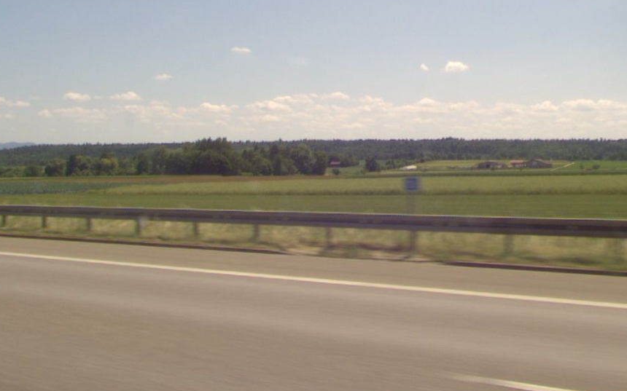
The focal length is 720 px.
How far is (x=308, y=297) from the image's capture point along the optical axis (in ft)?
31.4

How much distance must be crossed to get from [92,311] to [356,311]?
10.2 feet

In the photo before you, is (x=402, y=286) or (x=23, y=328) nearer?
(x=23, y=328)

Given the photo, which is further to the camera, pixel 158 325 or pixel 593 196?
pixel 593 196

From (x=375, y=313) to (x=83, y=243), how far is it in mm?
11937

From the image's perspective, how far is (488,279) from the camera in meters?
11.0

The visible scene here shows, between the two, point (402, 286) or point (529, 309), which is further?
point (402, 286)

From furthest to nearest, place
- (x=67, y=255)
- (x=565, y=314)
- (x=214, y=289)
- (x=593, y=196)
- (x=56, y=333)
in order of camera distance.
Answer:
(x=593, y=196) > (x=67, y=255) > (x=214, y=289) > (x=565, y=314) > (x=56, y=333)

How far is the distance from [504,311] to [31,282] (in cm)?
714

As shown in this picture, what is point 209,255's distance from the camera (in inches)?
598

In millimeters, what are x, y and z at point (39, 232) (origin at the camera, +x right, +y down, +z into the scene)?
(-7417, 948, 20069)

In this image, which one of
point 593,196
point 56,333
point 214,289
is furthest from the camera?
point 593,196

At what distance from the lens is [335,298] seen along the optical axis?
370 inches

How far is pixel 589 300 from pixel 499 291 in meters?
1.24

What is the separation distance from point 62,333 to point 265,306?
8.00ft

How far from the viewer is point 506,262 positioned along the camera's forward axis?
12.2 m

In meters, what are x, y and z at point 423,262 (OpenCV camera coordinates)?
(2.05, 1.20, 13.25)

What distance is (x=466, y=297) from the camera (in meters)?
9.30

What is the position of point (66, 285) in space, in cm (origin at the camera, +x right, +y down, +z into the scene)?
(-363, 128, 1094)

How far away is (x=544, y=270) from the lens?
11.7m

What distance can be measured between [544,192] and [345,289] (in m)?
60.8

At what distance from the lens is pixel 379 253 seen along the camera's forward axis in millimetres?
14659

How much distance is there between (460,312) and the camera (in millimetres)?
8255
